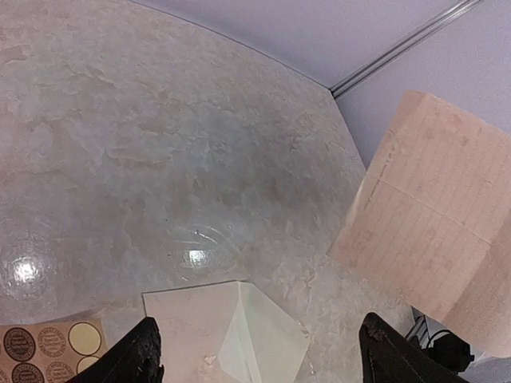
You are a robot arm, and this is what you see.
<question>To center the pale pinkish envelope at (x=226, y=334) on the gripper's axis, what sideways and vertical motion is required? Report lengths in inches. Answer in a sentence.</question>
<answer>The alignment correction needed for the pale pinkish envelope at (x=226, y=334) in the end effector's frame is 1.3 inches left and 6.4 inches down.</answer>
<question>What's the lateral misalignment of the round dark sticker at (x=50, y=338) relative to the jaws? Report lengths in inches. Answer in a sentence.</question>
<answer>Relative to the jaws, the side-to-side position of the round dark sticker at (x=50, y=338) is 6.3 inches left.</answer>
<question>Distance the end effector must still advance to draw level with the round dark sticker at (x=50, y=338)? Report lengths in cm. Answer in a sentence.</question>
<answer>The along-axis distance from the fingertips to the round dark sticker at (x=50, y=338) works out to 2.9 centimeters.</answer>
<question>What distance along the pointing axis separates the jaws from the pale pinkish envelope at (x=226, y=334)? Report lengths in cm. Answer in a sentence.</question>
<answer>Depth-wise, along the approach, the pale pinkish envelope at (x=226, y=334) lies in front of the fingers by 11.2 centimeters.</answer>
